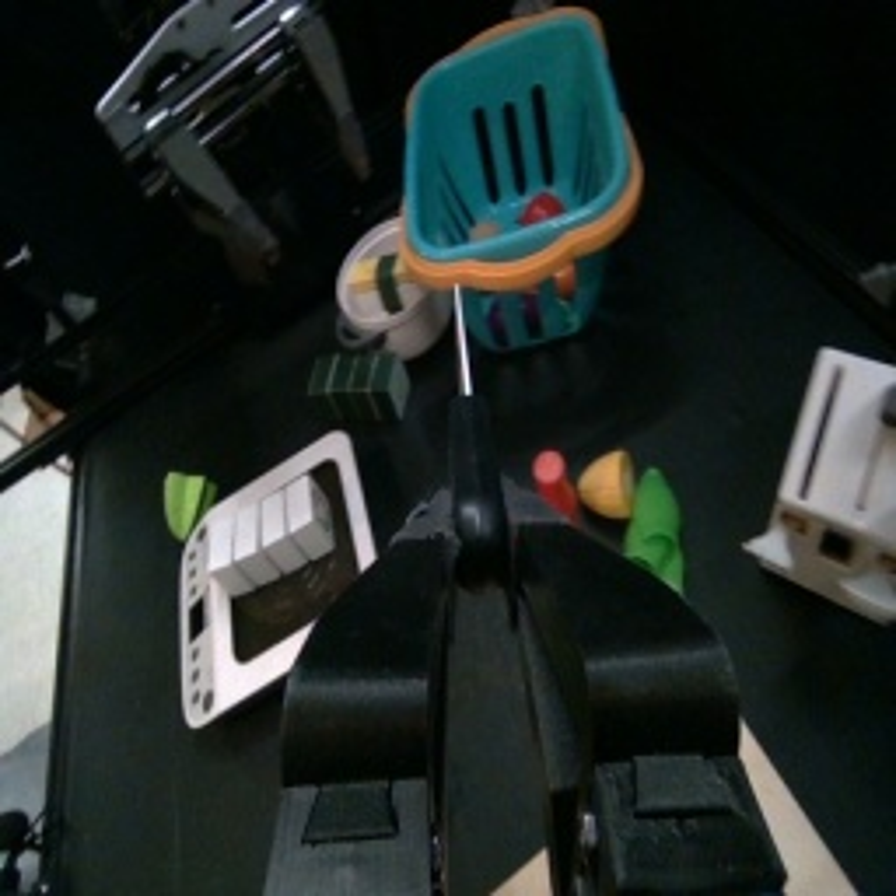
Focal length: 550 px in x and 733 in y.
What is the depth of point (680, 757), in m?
0.07
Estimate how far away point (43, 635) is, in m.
1.65
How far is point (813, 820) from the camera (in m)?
0.30
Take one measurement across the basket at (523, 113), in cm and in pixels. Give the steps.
Physical size ~ 18.1 cm
Edges: (405, 216), (634, 151)
Size in the image = sqrt((634 - 405)**2 + (216 - 151)**2) = 238 px
